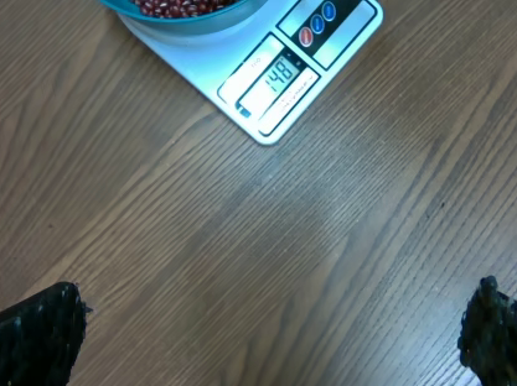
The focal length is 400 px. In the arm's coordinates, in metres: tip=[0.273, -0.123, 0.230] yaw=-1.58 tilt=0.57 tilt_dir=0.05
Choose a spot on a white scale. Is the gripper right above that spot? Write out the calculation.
White scale: at (260, 66)
Where the gripper would land: (290, 239)
Offset right in the image ≈ -0.024 m
Offset up in the image ≈ 0.138 m
Image right, in the arm's axes = (cos(yaw), sin(yaw)) = (cos(-1.58), sin(-1.58)) = (-0.009, -1.000)
Image up, in the arm's axes = (-sin(yaw), cos(yaw)) = (1.000, -0.009)
Move = offset right · image right + offset up · image up = -0.024 · (-0.009, -1.000) + 0.138 · (1.000, -0.009) = (0.138, 0.023) m
Target = tip + move = (0.273, -0.123) + (0.138, 0.023) = (0.411, -0.100) m
Distance to move = √(0.138² + 0.023²) = 0.140 m
Lined up (within 0.02 m)? 0.140 ≥ 0.02, so no
